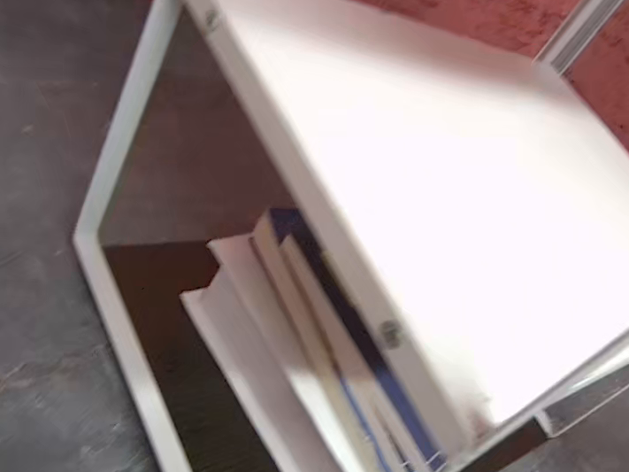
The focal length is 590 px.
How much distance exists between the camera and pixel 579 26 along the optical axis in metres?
0.844

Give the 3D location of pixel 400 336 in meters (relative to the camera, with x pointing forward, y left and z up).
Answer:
(0.163, -0.025, -0.027)

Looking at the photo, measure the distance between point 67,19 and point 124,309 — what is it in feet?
0.826

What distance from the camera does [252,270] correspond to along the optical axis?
320mm

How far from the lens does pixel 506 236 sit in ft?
0.746

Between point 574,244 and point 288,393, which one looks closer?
point 574,244

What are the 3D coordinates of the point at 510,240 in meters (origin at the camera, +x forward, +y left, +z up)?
(0.226, -0.076, -0.002)

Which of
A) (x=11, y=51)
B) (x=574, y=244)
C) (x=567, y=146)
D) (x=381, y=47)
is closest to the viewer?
(x=574, y=244)

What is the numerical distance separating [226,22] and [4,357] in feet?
0.594

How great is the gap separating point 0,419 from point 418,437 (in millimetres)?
186

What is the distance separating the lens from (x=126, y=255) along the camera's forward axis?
0.351 meters

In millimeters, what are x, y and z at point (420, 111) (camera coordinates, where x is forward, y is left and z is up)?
(258, -47, 49)

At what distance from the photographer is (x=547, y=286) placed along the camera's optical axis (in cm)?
21.8

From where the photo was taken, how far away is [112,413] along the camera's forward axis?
0.296 metres

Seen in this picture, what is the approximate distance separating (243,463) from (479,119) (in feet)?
0.648

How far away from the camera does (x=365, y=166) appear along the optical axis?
0.205 meters

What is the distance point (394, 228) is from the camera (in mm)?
190

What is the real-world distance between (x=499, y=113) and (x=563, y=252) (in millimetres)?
91

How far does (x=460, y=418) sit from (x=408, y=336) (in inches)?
0.98

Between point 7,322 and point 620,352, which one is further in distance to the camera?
point 7,322

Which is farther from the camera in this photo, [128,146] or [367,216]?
[128,146]

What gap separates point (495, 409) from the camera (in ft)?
0.518

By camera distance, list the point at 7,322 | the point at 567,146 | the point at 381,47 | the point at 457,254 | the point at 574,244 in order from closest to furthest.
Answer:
the point at 457,254 < the point at 574,244 < the point at 381,47 < the point at 7,322 < the point at 567,146
